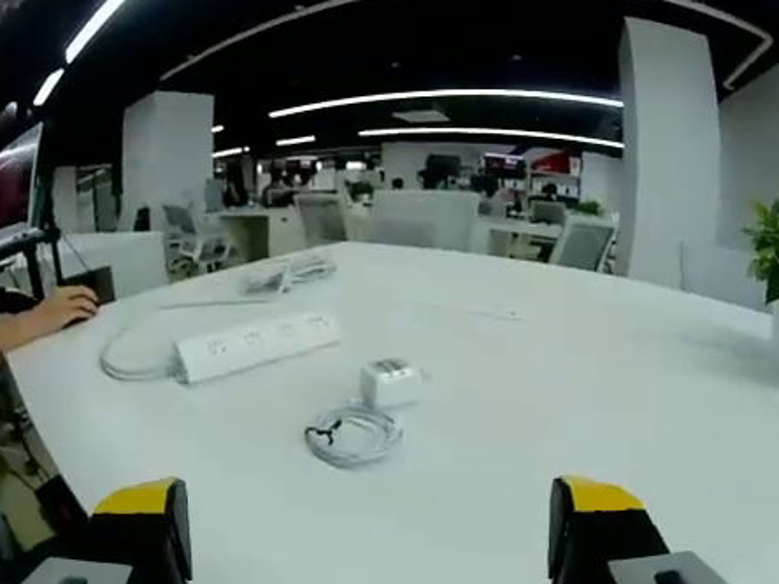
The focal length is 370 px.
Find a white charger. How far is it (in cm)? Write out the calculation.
Position in the image: (392, 381)
Endpoints: (360, 384), (421, 384)
Size in the image = 421 - 360 = 61 px
Physical size ~ 5.6 cm
Distance from the camera = focal length * physical size / size in the image = 370 * 5.6 / 61 = 34.0 cm
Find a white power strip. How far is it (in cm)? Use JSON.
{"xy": [213, 355], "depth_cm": 37.7}
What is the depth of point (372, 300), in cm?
65.9
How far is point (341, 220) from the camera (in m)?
2.197
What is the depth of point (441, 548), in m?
0.190
